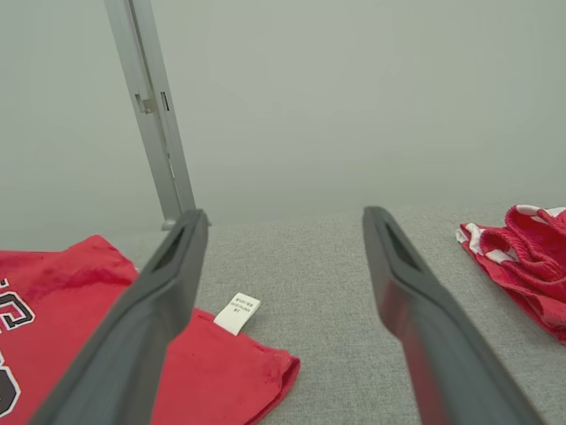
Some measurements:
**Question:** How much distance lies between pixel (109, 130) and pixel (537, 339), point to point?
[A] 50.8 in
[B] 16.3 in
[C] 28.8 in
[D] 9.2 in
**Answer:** [C]

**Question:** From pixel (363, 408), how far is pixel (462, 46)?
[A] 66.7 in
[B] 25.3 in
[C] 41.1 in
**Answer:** [B]

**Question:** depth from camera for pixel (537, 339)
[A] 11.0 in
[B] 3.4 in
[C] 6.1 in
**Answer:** [A]

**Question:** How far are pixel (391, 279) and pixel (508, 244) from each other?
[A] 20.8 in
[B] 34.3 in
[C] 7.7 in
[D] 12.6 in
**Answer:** [D]

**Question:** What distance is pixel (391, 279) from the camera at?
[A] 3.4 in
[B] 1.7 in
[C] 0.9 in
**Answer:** [A]

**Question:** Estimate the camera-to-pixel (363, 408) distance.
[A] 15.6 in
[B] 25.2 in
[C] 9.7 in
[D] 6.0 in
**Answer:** [C]

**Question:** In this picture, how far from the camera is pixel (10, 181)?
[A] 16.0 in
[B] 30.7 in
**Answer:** [B]

